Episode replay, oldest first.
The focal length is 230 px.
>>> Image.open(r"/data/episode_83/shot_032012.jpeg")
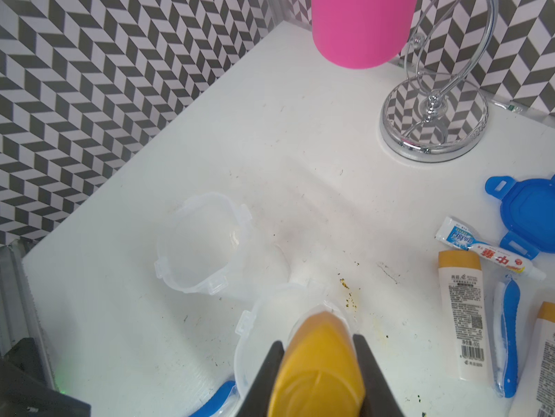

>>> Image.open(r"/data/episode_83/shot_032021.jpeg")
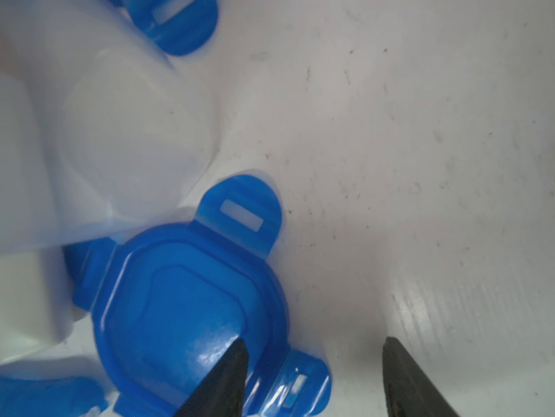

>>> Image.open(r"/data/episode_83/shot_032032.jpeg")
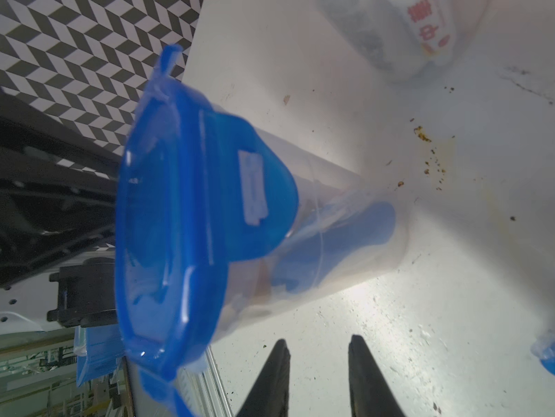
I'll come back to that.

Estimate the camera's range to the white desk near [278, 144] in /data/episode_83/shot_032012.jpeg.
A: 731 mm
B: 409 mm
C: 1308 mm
B
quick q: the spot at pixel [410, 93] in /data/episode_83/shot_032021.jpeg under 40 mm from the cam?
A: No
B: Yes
A
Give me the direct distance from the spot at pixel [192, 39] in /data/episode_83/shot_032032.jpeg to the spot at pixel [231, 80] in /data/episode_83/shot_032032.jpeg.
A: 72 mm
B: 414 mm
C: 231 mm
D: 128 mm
C
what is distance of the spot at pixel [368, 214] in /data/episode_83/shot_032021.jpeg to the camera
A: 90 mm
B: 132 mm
A
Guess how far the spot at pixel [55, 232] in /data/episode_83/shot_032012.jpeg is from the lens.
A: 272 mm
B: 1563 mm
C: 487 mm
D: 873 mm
C
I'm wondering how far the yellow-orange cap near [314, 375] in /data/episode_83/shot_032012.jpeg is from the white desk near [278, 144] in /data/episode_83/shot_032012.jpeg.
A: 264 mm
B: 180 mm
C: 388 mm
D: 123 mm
C
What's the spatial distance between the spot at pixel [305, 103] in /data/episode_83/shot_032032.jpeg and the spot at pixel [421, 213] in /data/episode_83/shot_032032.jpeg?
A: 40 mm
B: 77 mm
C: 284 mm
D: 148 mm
D
